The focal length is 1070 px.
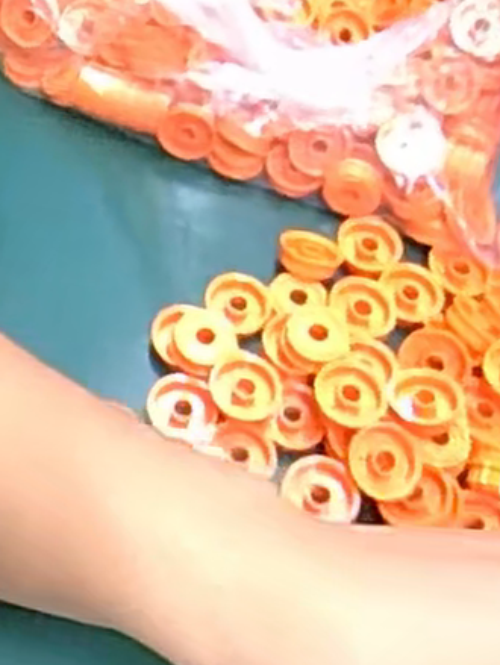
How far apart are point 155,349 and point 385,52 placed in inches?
6.07

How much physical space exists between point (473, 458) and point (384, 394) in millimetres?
37

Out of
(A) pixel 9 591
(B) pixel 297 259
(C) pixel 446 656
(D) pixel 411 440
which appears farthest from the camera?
(B) pixel 297 259

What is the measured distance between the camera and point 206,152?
0.46m

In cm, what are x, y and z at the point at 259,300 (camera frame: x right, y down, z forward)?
(0.4, -1.3, 43.7)

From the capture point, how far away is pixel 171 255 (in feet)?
1.49

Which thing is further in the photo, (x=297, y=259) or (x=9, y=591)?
(x=297, y=259)

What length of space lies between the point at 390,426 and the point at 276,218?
11.0 centimetres

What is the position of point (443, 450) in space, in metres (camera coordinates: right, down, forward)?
(0.068, 0.040, 0.408)

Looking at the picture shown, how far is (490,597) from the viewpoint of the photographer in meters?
0.29

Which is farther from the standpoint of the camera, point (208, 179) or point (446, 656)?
point (208, 179)

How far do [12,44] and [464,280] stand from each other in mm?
219

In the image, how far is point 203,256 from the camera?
45.4cm

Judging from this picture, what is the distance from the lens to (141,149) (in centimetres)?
46.8

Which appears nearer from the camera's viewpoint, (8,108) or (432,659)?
(432,659)

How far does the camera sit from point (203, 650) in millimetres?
297

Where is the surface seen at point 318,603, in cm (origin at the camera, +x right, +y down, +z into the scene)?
(1.6, 6.7, 28.9)

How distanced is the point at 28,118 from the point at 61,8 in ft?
0.17

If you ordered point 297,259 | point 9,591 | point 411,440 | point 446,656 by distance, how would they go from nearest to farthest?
1. point 446,656
2. point 9,591
3. point 411,440
4. point 297,259

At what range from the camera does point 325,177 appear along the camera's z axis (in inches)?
18.14

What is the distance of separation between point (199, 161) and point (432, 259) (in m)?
0.11

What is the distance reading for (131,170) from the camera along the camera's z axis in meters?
0.47

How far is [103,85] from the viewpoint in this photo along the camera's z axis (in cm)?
45.6
